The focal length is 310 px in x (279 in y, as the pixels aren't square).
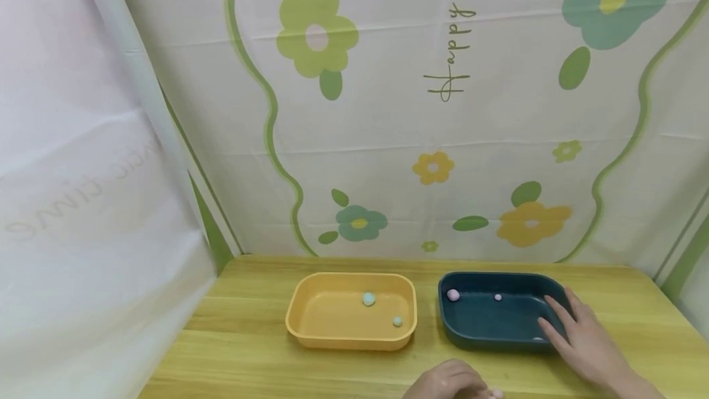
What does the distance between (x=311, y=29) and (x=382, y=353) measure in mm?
618

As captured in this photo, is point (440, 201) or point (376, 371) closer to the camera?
point (376, 371)

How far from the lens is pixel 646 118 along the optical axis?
50.3 cm

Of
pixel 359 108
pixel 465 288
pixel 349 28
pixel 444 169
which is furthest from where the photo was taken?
pixel 465 288

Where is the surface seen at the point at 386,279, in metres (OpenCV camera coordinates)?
(0.072, 0.196, 0.686)

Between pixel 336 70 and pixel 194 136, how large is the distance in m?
0.33

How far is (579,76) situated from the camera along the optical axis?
46.9 centimetres

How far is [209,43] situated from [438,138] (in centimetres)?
42.2

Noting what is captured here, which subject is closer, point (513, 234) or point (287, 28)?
point (287, 28)

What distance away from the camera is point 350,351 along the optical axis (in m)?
0.58

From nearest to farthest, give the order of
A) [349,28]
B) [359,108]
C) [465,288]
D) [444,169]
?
[349,28] < [359,108] < [444,169] < [465,288]

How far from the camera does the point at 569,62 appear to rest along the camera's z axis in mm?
459

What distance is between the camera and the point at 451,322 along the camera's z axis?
2.071 feet

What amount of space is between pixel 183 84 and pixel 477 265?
751 millimetres

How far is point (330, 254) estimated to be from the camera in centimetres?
80.8

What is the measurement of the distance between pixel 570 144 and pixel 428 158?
0.823 feet

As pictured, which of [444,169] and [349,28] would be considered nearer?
[349,28]

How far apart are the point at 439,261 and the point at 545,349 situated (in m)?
0.29

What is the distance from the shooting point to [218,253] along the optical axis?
781 mm

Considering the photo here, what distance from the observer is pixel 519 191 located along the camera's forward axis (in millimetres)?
616

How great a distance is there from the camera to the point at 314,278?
0.69 m

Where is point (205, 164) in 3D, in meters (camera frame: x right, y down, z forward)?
(-0.315, -0.083, 0.684)

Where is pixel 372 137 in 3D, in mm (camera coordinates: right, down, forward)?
(33, -127, 578)
